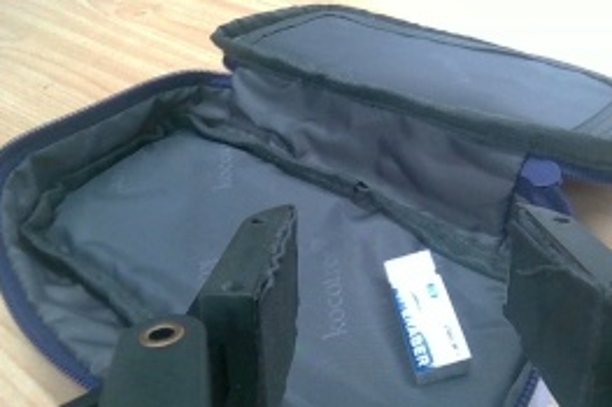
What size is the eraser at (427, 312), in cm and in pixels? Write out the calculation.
Real size ~ 4.4 cm
Edge pixels: (410, 253), (446, 376)
Apparent size = sqrt((446 - 410)**2 + (376 - 253)**2) = 128 px
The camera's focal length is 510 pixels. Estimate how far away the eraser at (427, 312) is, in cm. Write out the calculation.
Distance from the camera = focal length * real size / apparent size = 510 * 4.4 / 128 = 17.5 cm
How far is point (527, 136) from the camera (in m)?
0.174
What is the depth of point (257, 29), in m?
0.277
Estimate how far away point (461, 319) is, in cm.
17.5
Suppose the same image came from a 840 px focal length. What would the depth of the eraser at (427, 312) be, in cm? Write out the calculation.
Distance from the camera = focal length * real size / apparent size = 840 * 4.4 / 128 = 28.9 cm
